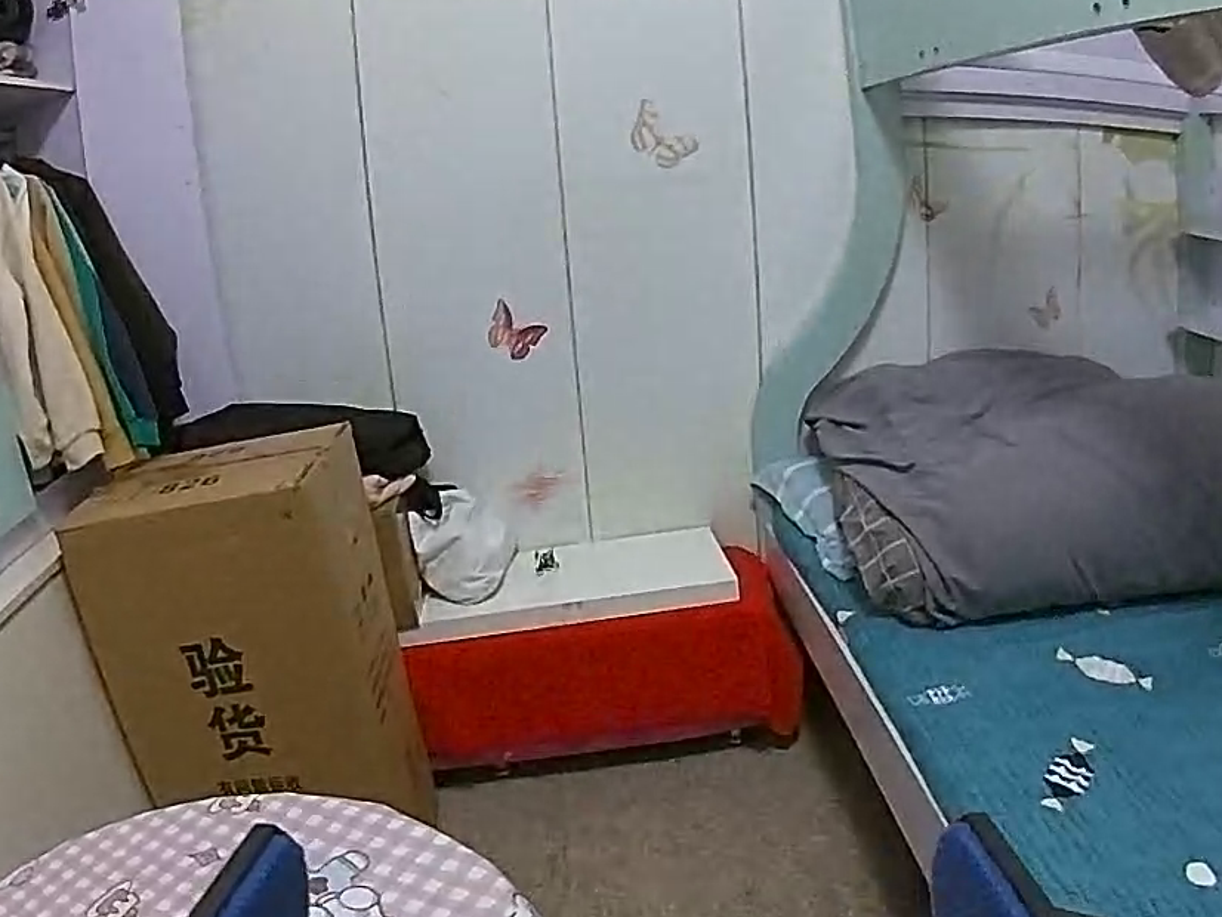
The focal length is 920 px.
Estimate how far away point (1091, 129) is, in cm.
173.3
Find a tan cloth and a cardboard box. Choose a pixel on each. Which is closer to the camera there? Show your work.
Tan cloth: pixel (27, 330), depth ~ 122.0 cm
Cardboard box: pixel (406, 590), depth ~ 171.3 cm
Compare the depths: 122.0 < 171.3
Closer to the camera: tan cloth
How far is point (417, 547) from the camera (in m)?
1.78
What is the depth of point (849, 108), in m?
1.71
